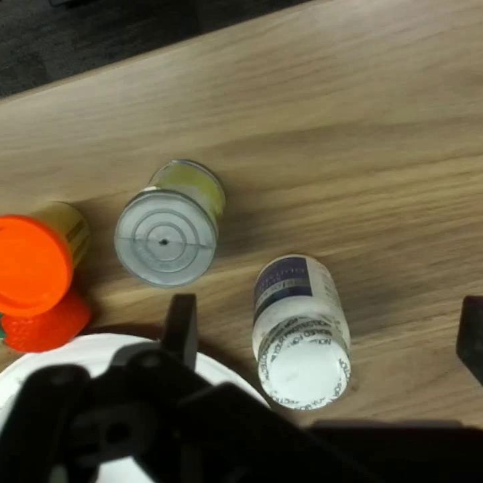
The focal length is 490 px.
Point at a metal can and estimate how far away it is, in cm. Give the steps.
Pixel: (166, 239)
Edges: (128, 202), (216, 242)
Size in pixels = sqrt((216 - 128)^2 + (242 - 202)^2) = 97 px
Physical size: about 4.2 cm
Distance from the camera = focal length * physical size / size in pixels = 490 * 4.2 / 97 = 21.2 cm
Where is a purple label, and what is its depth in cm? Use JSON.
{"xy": [289, 288], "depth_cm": 24.0}
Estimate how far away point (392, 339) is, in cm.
29.8
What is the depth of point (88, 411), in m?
0.10
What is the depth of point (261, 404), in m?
0.09
